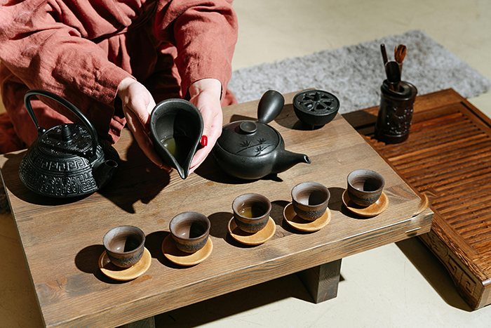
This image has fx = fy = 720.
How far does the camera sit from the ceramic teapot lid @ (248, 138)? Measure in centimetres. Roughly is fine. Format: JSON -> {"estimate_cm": 122}
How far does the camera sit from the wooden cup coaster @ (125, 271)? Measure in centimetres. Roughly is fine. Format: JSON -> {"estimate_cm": 107}
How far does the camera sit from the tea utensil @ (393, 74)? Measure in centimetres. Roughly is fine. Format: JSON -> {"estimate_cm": 153}
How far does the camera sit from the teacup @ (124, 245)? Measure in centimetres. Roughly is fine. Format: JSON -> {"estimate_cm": 110}
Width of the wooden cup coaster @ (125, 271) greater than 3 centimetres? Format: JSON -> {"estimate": true}
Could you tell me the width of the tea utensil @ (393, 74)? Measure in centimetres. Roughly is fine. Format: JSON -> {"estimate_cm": 3}
